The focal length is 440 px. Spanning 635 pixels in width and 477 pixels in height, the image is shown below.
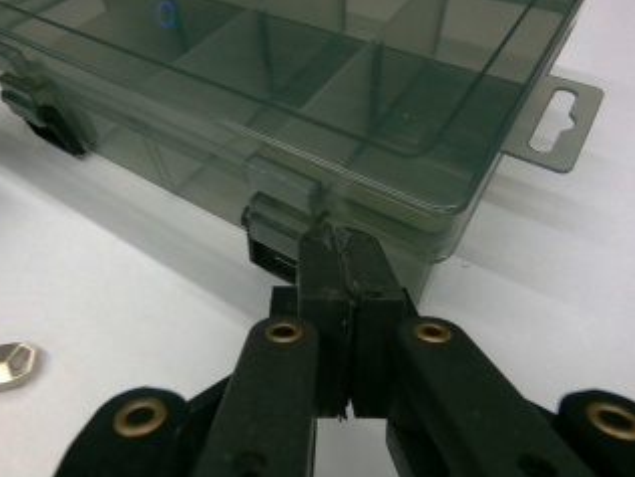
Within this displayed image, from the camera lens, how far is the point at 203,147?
0.121 meters

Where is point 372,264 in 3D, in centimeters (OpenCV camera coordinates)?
(1.0, 0.5, 8.0)

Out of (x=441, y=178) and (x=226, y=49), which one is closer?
(x=441, y=178)

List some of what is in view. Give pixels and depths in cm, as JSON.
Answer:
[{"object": "dark latch", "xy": [274, 226], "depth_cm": 11.6}]

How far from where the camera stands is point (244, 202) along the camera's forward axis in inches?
5.20

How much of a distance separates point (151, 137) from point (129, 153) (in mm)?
25

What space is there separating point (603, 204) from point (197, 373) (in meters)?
0.146

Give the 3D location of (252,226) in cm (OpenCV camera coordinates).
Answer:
(-1.8, -0.3, 12.1)

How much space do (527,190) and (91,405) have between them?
0.157m

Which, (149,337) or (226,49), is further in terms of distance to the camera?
(226,49)

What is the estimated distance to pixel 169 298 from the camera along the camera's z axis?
0.446 feet

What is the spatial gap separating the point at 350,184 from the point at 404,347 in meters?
0.044

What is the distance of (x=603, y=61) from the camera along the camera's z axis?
8.05 inches

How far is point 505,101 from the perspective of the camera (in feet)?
0.386

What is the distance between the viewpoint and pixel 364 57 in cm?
14.1

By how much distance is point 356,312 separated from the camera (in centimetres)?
6.9

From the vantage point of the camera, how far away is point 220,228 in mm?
152

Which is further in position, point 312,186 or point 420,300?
point 420,300
